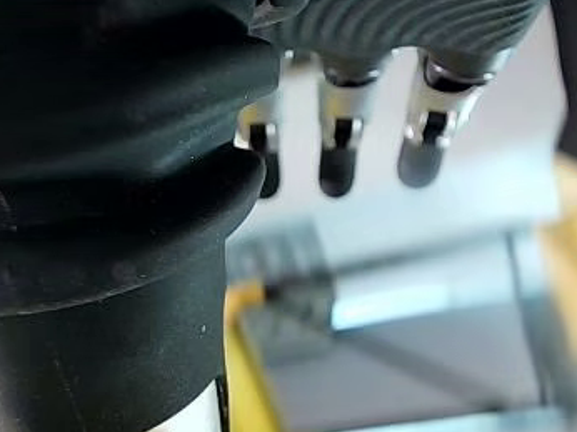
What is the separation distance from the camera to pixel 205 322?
8.4 centimetres

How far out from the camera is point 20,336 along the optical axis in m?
0.069

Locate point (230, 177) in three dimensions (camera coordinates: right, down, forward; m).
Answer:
(-0.008, -0.005, 0.073)

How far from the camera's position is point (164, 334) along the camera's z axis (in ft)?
0.255

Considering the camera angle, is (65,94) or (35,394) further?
(35,394)

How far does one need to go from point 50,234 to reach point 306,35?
64mm

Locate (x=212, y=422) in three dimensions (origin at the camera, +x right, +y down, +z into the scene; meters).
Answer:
(-0.014, 0.039, 0.091)

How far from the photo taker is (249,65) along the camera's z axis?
0.068 meters

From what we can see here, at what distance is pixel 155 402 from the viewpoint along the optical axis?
0.080 meters

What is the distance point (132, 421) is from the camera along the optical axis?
79mm

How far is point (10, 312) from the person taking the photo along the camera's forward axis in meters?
0.060

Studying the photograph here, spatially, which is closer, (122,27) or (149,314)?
(122,27)

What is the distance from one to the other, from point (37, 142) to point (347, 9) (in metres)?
0.059

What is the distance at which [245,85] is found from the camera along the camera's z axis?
0.069 meters

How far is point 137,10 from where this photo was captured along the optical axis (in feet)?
0.177

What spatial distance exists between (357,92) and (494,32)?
0.063 metres

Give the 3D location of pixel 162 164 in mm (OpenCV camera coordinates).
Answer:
(-16, -6, 64)

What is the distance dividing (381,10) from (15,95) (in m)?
0.062
